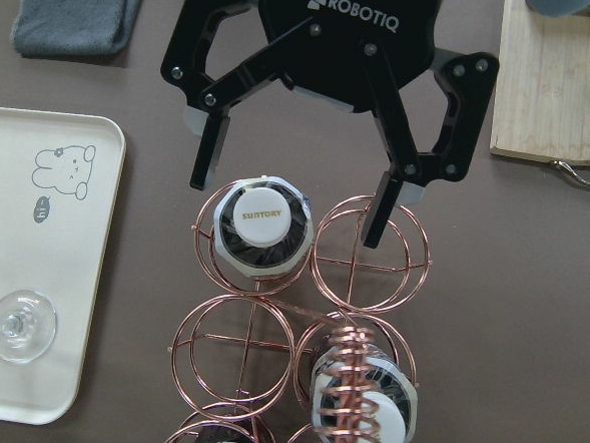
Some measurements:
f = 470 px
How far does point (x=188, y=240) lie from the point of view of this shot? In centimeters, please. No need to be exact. Around 47 centimeters.
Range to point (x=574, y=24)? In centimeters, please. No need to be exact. 48 centimeters from the camera.
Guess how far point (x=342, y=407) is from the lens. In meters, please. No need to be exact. 0.27 meters or so.
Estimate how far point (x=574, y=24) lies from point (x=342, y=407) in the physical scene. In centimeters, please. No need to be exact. About 47 centimeters, straight-line.
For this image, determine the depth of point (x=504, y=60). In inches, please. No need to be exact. 19 inches.
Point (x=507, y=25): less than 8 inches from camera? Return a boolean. false
